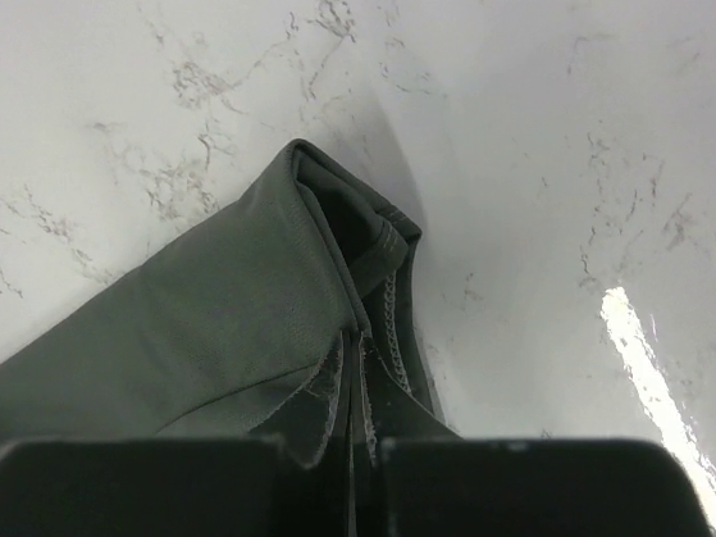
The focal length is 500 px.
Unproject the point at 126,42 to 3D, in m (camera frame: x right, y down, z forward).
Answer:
(-0.101, -0.098, 0.219)

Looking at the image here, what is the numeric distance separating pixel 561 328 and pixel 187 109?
0.169m

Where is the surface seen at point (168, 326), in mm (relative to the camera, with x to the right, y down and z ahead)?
(-86, 26, 225)

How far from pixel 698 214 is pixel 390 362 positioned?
0.352 ft

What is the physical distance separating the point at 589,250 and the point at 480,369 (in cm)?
5.3

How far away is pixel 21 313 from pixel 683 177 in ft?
0.981

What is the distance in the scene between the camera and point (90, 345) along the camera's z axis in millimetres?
247

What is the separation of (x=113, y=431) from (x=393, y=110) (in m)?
0.215

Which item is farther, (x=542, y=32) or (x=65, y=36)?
(x=65, y=36)

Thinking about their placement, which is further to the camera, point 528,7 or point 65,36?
point 65,36

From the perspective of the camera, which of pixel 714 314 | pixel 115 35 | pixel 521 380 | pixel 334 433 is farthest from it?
pixel 115 35

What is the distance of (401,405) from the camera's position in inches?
3.61

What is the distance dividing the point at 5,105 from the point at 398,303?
0.737 ft

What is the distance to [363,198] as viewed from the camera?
18.0 centimetres

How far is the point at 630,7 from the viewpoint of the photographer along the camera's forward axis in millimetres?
148

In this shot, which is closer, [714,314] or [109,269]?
[714,314]

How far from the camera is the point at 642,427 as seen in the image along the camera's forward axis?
0.508 ft

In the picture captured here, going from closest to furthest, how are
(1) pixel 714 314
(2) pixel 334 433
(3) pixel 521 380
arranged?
(2) pixel 334 433 < (1) pixel 714 314 < (3) pixel 521 380

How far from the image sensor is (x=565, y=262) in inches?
6.29

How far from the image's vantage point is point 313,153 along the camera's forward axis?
0.586 feet

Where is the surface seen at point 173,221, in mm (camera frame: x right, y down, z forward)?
(-80, -20, 217)

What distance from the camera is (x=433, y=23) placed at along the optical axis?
169 millimetres

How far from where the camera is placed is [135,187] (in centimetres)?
22.4
